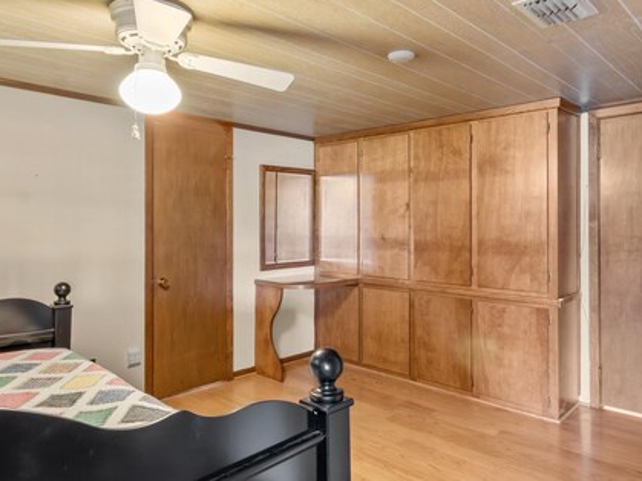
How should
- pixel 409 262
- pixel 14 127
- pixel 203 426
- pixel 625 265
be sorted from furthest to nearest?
pixel 409 262 > pixel 625 265 > pixel 14 127 > pixel 203 426

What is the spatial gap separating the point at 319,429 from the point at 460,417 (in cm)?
258

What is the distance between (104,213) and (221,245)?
1009 mm

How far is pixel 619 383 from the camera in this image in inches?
139

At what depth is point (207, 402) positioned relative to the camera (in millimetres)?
3669

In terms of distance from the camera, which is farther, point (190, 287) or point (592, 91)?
point (190, 287)

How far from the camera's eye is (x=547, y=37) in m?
2.14

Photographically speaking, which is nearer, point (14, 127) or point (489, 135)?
point (14, 127)

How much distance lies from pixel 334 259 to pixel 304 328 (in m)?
0.75

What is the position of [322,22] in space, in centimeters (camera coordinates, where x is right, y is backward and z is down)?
(1, -195, -90)

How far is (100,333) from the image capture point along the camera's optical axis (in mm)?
3306

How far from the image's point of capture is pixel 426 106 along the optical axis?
350cm

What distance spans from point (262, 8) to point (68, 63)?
1296 millimetres

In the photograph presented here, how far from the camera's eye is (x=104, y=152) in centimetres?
331

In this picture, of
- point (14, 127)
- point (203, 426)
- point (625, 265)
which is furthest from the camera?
point (625, 265)

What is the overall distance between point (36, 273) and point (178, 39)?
1.96m

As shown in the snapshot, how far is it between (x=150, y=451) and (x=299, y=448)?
349mm

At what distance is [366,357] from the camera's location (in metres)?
4.51

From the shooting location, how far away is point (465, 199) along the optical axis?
3772 mm

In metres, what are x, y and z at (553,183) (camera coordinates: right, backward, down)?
(1.58, -3.31, -0.39)

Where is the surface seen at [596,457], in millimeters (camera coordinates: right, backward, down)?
(1595, -2897, 1251)

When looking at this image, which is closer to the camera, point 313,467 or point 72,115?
point 313,467

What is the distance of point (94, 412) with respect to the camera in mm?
1624
